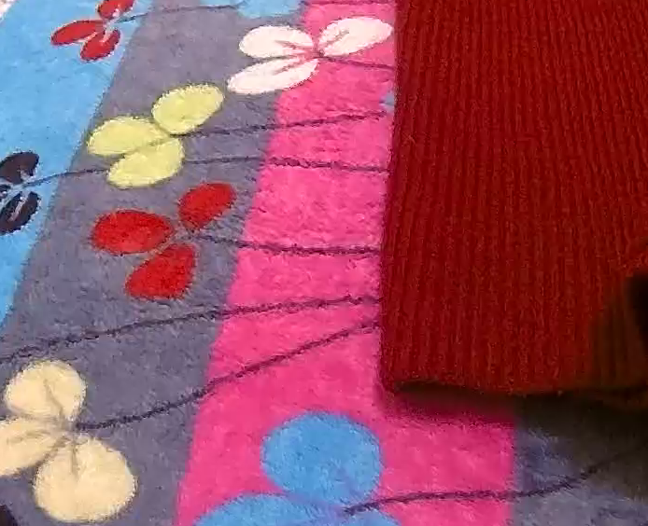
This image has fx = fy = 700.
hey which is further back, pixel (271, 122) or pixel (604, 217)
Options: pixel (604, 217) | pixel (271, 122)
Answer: pixel (271, 122)
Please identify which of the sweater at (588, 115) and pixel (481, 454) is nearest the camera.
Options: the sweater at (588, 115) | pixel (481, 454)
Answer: pixel (481, 454)
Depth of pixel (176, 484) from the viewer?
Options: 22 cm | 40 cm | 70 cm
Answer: 22 cm
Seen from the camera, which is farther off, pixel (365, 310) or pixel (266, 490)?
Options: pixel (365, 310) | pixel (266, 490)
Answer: pixel (365, 310)
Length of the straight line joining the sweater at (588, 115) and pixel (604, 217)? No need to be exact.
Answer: 6 cm
